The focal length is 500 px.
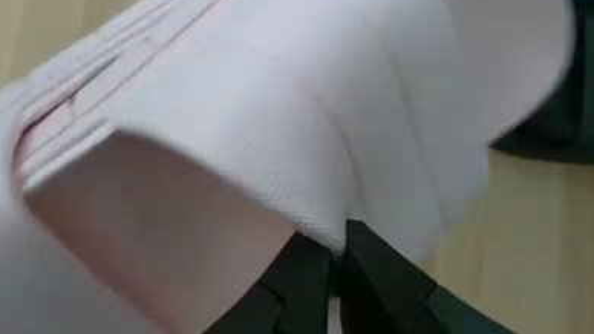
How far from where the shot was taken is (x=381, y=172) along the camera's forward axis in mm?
125

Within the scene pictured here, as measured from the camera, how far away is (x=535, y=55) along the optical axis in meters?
0.169

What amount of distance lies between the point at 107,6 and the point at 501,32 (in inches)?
13.49

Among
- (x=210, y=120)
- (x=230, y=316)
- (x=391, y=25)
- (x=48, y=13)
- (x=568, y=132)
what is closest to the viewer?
(x=230, y=316)

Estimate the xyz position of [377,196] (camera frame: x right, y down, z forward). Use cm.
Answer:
(2.0, 0.7, 12.5)

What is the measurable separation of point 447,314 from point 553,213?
0.298 metres

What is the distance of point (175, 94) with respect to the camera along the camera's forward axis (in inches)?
3.83

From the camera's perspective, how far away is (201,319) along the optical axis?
14.3 cm

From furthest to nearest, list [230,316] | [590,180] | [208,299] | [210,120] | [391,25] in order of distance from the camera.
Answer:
[590,180]
[208,299]
[391,25]
[210,120]
[230,316]

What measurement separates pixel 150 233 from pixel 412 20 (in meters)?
0.090

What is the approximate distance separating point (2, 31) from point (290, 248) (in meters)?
0.398

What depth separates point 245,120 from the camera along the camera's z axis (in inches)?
3.69

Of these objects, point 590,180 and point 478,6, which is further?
point 590,180

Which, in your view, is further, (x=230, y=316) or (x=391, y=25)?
(x=391, y=25)

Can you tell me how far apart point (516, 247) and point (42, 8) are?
1.305 ft

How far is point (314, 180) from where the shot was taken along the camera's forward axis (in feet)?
0.319

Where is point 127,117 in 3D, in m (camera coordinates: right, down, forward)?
(-0.033, -0.010, 0.096)

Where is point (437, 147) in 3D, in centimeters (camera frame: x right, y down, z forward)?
(4.0, -0.5, 14.2)

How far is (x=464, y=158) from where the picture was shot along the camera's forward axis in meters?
0.152

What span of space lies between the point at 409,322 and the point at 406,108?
0.244 ft

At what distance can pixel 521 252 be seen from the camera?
317 mm

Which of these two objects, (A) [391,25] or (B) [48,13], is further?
(B) [48,13]

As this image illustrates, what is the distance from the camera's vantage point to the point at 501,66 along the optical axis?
17.2 cm
